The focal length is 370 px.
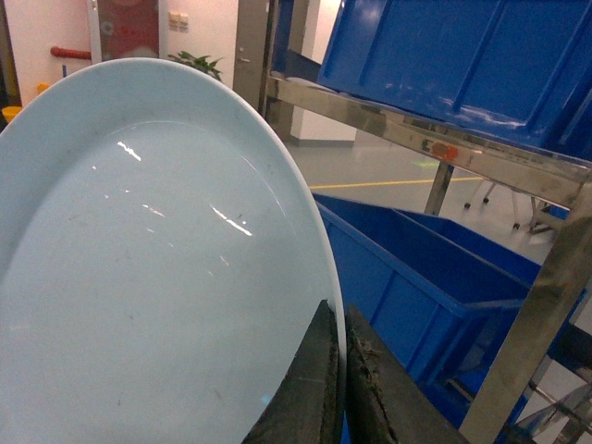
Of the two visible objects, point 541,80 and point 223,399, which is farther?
point 541,80

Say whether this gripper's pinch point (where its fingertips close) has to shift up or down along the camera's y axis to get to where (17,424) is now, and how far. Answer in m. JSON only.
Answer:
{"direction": "down", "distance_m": 0.050}

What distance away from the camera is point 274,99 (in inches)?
32.41

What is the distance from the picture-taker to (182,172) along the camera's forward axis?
0.435ft

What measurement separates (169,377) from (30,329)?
70 millimetres

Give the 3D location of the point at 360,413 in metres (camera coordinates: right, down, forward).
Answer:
(0.012, 0.037, 0.076)

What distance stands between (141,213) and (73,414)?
0.254 ft

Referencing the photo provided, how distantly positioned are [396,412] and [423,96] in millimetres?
560

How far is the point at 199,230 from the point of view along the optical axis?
0.127 m

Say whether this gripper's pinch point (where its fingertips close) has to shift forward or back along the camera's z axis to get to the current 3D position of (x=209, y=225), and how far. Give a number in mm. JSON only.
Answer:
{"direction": "forward", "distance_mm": 25}

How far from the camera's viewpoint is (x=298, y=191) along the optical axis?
0.100 metres

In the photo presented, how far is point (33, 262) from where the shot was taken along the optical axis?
155 mm

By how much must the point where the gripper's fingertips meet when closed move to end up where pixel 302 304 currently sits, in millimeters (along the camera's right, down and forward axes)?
(-9, -3, 1)

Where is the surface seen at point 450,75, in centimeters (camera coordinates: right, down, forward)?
(20.5, -21.5, 51.0)

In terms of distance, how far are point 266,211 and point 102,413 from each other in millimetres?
94

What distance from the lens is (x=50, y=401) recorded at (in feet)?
0.457

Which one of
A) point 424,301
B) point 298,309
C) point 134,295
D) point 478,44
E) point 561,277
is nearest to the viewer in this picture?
point 298,309

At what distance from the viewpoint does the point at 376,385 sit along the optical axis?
0.070 meters

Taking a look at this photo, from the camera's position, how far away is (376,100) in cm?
62.2

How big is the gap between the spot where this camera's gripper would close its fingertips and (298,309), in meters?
0.010

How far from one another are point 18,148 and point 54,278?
0.054 metres

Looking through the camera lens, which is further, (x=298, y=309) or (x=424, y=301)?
(x=424, y=301)

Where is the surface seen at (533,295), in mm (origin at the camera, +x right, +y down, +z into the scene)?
(237, 66, 379)

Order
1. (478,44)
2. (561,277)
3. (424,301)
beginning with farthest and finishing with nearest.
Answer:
(424,301) > (478,44) > (561,277)

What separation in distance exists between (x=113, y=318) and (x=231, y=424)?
59mm

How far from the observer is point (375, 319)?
0.678 meters

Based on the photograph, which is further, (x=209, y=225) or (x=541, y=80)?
(x=541, y=80)
